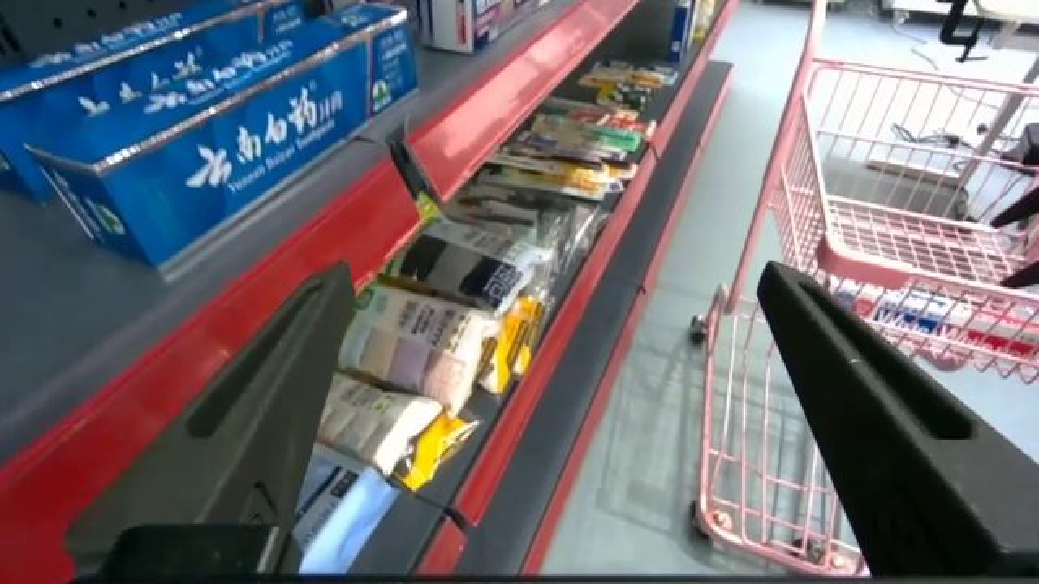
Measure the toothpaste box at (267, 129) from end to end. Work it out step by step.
Actual size ~ 17.8 cm
Edges: (73, 212), (413, 68)
Size in the image = sqrt((413 - 73)**2 + (212 - 68)**2) = 369 px
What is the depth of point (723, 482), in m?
1.112
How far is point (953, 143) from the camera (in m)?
2.158
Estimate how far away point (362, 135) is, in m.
0.274
